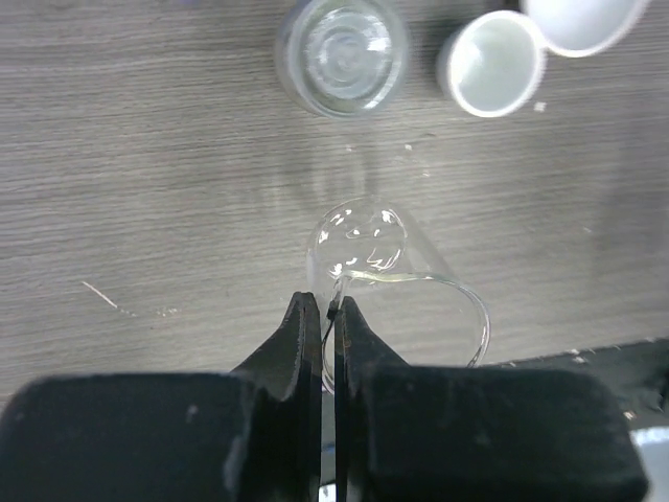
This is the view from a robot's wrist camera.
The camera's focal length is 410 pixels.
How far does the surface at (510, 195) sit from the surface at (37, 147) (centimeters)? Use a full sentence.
The real-world distance between the surface at (37, 147) and the surface at (510, 195) is approximately 26.5 centimeters.
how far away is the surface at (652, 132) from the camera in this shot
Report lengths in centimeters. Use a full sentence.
Seen from the camera, the surface at (652, 132) lies at a depth of 25.4 centimeters.
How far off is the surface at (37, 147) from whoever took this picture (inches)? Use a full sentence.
The surface at (37, 147) has a depth from the camera of 8.0 inches.
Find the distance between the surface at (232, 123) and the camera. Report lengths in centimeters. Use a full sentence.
Along the camera's viewing axis, the surface at (232, 123) is 21.3 centimeters out.
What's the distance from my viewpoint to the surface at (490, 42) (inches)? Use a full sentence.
Looking through the camera, the surface at (490, 42) is about 7.8 inches away.
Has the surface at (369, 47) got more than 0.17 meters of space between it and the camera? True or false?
False.
